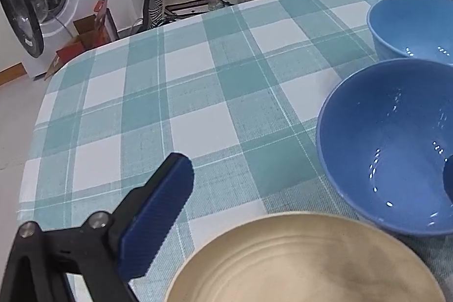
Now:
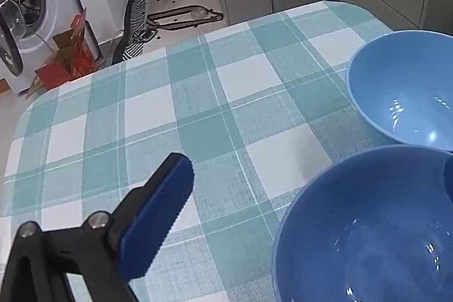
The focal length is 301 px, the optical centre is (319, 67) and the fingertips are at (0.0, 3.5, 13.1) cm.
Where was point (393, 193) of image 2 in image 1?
[405, 100]
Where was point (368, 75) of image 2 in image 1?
[385, 23]
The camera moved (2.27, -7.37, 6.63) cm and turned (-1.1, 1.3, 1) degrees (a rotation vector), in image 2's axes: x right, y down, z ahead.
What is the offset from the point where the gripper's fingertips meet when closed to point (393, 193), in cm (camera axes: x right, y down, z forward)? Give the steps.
In image 1: (405, 100)
Lens distortion: too large to triangulate
Depth ≈ 22.2 cm
Right of the camera ≈ 6.0 cm
Down from the camera ≈ 10.1 cm
From the fingertips = (right, down, depth) - fingertips = (6.0, 10.1, 22.2) - (0.0, 3.5, 13.1) = (6.0, 6.6, 9.1) cm
Between the fingers? no
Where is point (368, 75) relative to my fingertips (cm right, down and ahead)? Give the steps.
In image 1: (385, 23)
Lens distortion: small
With the camera's turn undone = (385, 23) rotated by (1.1, -1.3, -1) degrees = (377, 16)
Shift in y = 16 - 75 = -59 px
Pixels from centre = 16 - 67 = -51 px
Depth = (focal length × move down - pixels from centre × move ahead) / shift = (301 × (-7.37) - (-51) × 6.63) / (-59) = (-2218.37 - (-338.13)) / (-59) = -1880.24 / (-59) = 31.9 cm
Right of the camera = (x - centre x) × depth / focal length = (368 - 319) × 31.9 / 301 = 5.2 cm
Down from the camera = (y - centre y) × depth / focal length = (75 - 67) × 31.9 / 301 = 0.8 cm
From the fingertips = (right, down, depth) - fingertips = (5.2, 0.8, 31.9) - (0.0, 3.5, 13.1) = (5.2, -2.7, 18.8) cm
Between the fingers? no
